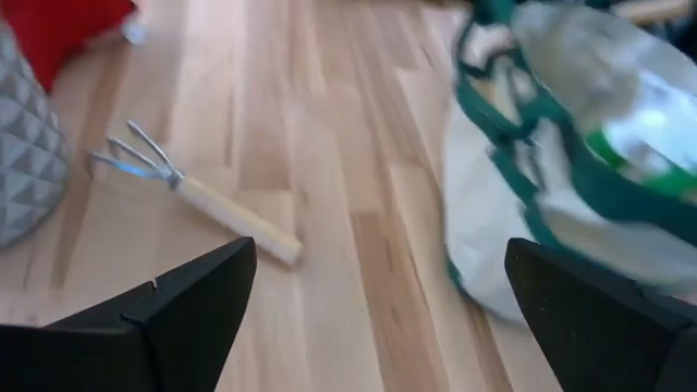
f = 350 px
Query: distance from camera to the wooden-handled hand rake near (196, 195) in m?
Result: 0.236 m.
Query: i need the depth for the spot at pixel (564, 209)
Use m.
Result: 0.169 m.
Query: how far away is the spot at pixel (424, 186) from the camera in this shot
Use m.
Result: 0.319 m.
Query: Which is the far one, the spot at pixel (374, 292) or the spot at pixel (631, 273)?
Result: The spot at pixel (374, 292).
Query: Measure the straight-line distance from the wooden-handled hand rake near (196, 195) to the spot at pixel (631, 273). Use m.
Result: 0.256 m.
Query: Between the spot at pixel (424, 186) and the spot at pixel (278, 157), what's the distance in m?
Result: 0.132 m.
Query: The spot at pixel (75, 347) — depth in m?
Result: 0.045 m.
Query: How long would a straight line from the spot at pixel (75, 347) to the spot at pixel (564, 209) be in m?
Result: 0.187 m.
